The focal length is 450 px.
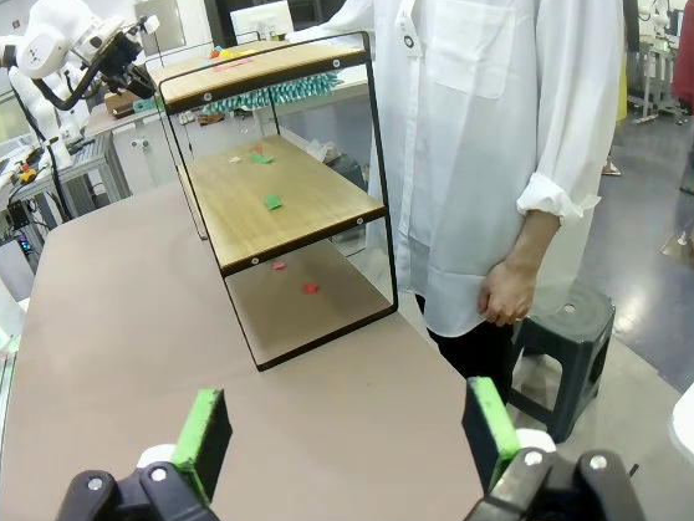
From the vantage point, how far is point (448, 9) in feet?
1.862

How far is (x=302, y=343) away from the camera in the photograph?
579 millimetres

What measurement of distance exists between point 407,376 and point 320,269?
267 millimetres

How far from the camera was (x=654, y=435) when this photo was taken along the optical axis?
3.533ft

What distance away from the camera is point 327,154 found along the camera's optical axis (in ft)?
7.580

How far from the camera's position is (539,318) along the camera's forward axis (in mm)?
1104

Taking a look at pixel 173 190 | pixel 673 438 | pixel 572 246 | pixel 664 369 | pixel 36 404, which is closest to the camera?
pixel 673 438

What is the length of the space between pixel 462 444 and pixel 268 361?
26.1 cm

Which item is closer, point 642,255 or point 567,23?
point 567,23

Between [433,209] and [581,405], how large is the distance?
0.853m

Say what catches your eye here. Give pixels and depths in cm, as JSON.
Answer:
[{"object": "shelf", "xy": [277, 199], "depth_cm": 57.9}, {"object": "dark stool", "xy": [562, 342], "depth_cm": 105.6}]

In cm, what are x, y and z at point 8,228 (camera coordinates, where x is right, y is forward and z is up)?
(-191.1, 201.9, 19.0)

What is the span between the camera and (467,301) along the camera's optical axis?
0.763 metres

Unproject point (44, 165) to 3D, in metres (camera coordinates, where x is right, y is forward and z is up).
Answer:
(-1.665, 2.041, 0.530)

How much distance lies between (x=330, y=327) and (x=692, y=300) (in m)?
1.740

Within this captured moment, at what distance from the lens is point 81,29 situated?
652 mm

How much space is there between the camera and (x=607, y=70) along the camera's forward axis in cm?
47.5

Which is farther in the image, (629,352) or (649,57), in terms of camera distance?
(649,57)
